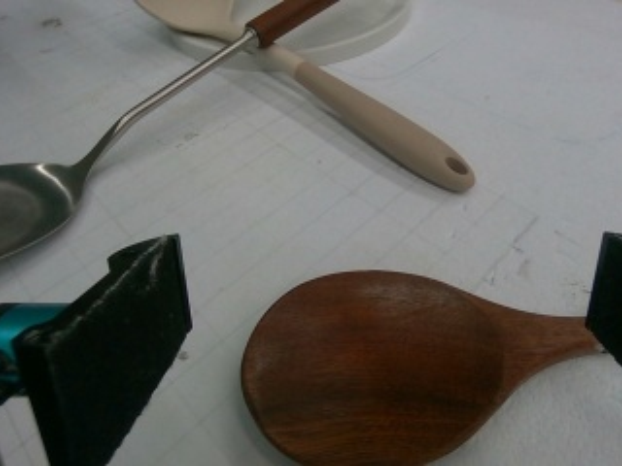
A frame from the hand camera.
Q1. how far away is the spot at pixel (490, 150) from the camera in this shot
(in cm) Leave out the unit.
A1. 22.7

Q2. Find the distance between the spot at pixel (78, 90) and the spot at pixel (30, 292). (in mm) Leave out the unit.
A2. 173

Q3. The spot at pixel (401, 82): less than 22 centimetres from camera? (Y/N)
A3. N

